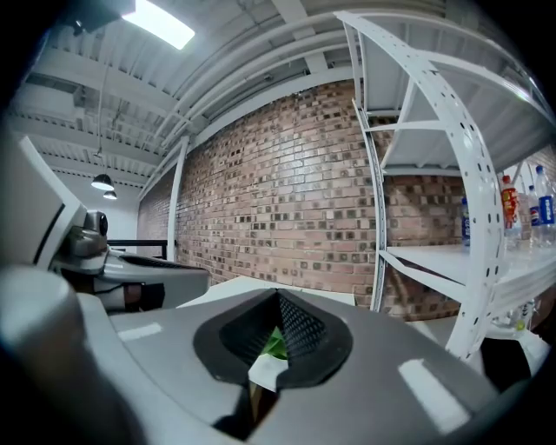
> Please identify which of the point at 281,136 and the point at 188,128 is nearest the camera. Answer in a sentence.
The point at 281,136 is closest.
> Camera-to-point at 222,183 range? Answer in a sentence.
I'd say 1185 millimeters.
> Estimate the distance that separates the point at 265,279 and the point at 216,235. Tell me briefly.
Best guess: 635 millimeters.
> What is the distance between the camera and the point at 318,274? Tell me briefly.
Roughly 727 millimeters from the viewpoint.
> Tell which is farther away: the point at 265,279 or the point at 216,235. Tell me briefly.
The point at 216,235, by depth.
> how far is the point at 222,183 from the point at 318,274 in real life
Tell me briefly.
Straight line: 1132 millimeters.
